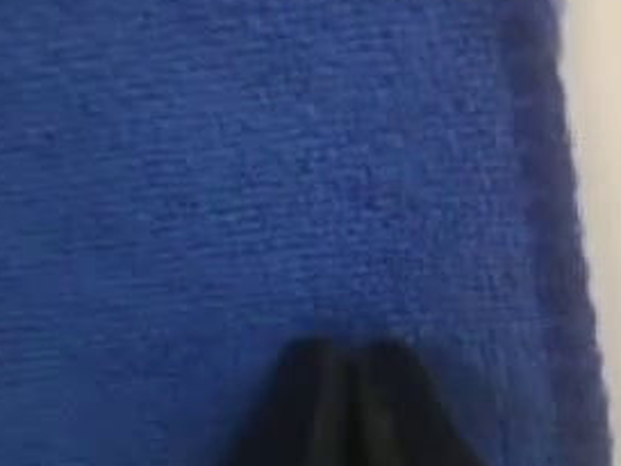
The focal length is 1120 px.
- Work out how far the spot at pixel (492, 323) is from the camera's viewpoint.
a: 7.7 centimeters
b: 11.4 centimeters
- b
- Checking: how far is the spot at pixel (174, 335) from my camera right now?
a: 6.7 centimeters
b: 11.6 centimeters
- b
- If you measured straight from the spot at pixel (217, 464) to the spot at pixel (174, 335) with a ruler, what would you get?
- 1.5 centimeters.
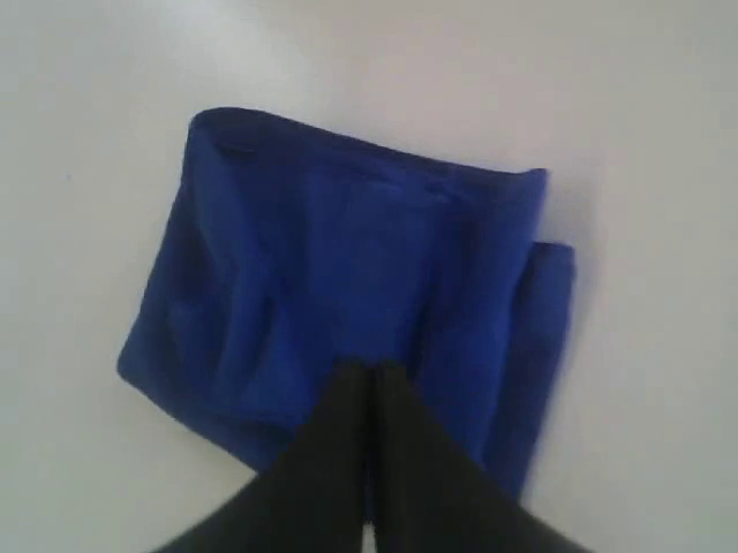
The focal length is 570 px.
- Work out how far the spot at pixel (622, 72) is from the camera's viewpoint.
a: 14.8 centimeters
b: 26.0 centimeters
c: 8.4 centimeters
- b
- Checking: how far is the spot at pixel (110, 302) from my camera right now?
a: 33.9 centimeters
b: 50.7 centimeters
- a
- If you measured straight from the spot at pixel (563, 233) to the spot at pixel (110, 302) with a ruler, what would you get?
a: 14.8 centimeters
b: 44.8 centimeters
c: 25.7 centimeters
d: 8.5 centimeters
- c
